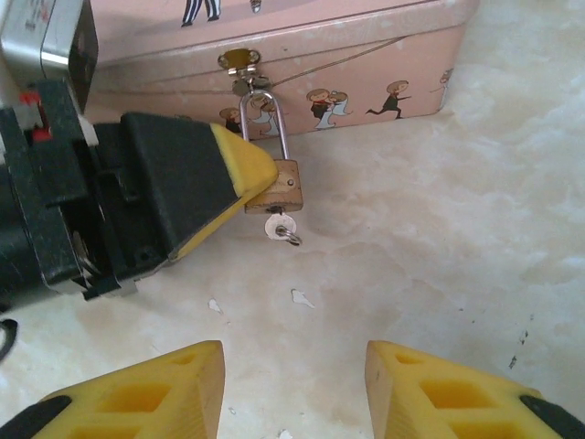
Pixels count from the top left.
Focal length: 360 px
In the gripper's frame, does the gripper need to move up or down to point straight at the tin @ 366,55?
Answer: up
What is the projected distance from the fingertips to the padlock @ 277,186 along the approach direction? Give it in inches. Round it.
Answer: 4
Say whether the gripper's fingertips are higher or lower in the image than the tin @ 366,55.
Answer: lower
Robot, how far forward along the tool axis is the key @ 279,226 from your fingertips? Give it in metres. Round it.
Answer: 0.10
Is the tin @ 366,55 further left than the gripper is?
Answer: nope
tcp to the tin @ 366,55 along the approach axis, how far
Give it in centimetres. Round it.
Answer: 15
